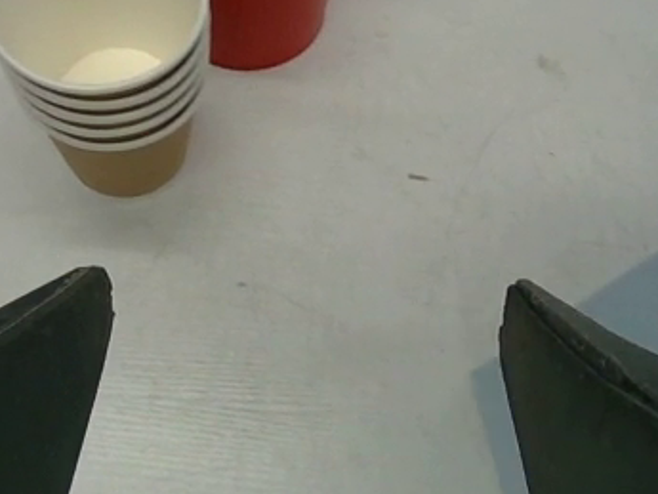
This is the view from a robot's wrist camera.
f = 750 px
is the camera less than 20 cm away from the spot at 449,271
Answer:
no
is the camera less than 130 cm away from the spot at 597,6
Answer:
yes
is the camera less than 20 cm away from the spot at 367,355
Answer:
no
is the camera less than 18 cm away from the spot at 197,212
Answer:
no
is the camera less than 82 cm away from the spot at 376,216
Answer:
yes
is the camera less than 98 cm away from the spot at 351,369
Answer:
yes
